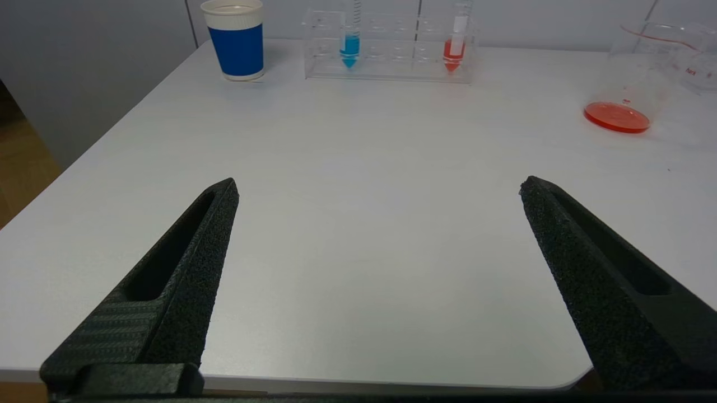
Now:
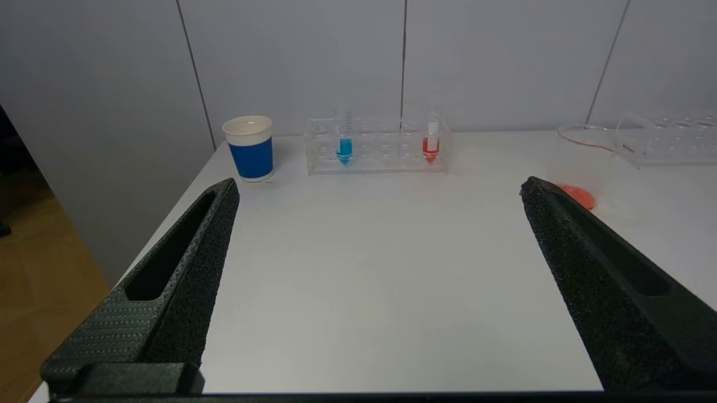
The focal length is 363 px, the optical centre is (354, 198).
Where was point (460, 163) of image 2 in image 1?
[486, 76]
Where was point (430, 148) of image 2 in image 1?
[453, 51]
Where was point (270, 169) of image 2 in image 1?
[260, 67]
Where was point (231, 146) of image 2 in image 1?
[211, 32]
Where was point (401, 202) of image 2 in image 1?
[416, 111]
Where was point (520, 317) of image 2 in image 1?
hidden
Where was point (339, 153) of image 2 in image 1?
[344, 52]
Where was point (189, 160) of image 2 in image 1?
[167, 64]
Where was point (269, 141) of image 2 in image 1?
[259, 28]
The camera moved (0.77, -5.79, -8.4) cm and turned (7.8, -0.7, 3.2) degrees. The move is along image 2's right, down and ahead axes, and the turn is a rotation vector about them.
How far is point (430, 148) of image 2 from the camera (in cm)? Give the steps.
Match in image 1: (453, 51)
Lens distortion: small
Corrected for the turn = (453, 51) rotated by (-7.8, 0.7, -3.2) degrees = (447, 100)
Disparity in y = 100 − 148 = -48 px
Pixels from centre = 100 − 198 = -98 px
Depth = (focal length × move down − pixels from centre × move ahead) ÷ disparity = (363 × (-5.79) − (-98) × (-8.4)) ÷ (-48) = (-2101.77 − 823.2) ÷ (-48) = -2924.97 ÷ (-48) = 60.9 cm
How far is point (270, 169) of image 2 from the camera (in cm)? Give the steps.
Match in image 1: (260, 67)
Lens distortion: small
Corrected for the turn = (260, 67) rotated by (-7.8, 0.7, -3.2) degrees = (263, 126)
Disparity in y = 126 − 169 = -43 px
Pixels from centre = 126 − 198 = -72 px
Depth = (focal length × move down − pixels from centre × move ahead) ÷ disparity = (363 × (-5.79) − (-72) × (-8.4)) ÷ (-43) = (-2101.77 − 604.8) ÷ (-43) = -2706.57 ÷ (-43) = 62.9 cm
